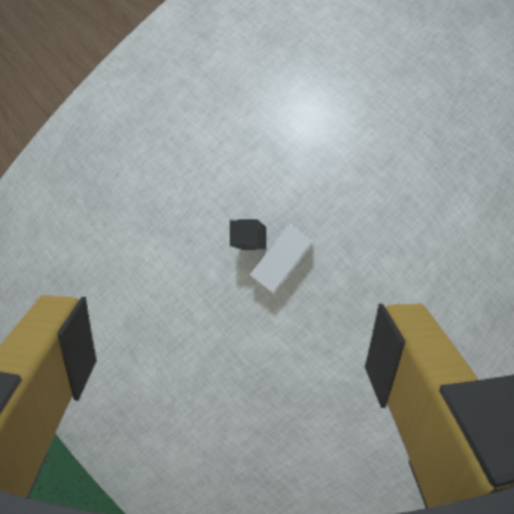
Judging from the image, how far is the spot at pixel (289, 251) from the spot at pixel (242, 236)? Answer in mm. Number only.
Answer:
48
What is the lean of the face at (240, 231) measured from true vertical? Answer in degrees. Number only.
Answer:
90
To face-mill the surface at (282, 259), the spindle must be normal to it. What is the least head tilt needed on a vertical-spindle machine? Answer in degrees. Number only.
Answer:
0
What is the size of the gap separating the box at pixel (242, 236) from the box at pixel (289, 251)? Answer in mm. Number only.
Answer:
7
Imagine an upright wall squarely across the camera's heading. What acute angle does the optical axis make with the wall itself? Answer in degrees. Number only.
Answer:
9
